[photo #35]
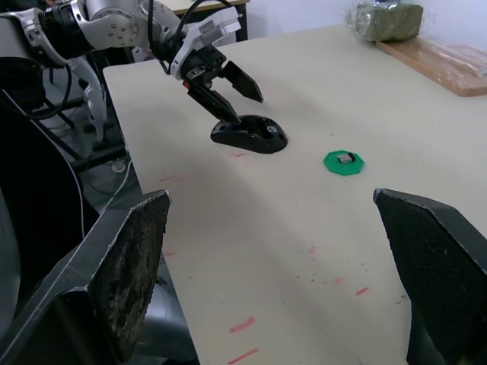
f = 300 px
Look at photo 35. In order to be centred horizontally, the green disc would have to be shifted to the left.
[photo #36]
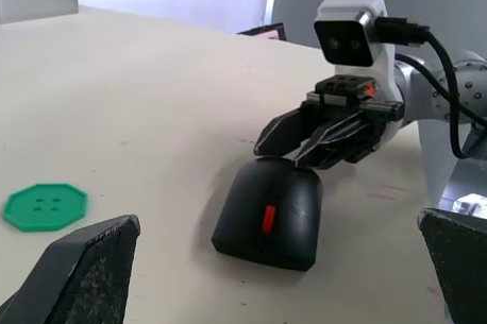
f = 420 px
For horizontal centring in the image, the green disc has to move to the right.
